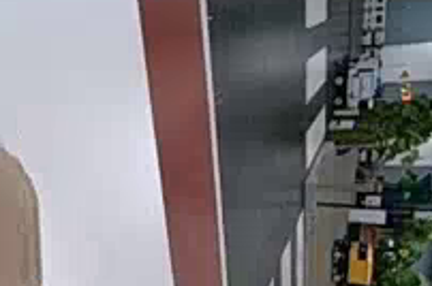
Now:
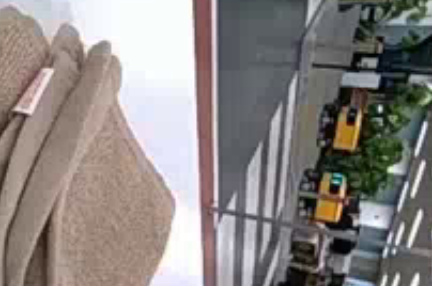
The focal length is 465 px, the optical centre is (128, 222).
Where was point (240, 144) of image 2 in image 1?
[251, 281]
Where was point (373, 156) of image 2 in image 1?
out of view
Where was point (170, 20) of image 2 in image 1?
[136, 193]
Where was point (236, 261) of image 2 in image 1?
out of view
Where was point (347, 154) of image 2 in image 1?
out of view
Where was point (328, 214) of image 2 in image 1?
out of view
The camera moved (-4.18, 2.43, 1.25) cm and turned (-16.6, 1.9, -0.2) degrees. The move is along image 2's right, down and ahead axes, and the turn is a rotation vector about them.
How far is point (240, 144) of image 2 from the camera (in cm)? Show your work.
In image 1: (251, 281)
Lens distortion: small
With the camera's turn undone = (251, 281) rotated by (16.6, -1.9, 0.2) degrees = (235, 146)
Shift in x = 235 - 240 = -5 px, too small to triangulate
Estimated depth ≈ 415.8 cm
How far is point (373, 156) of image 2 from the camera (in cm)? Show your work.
In image 1: out of view, so can't triangulate
Estimated depth ≈ 996.2 cm
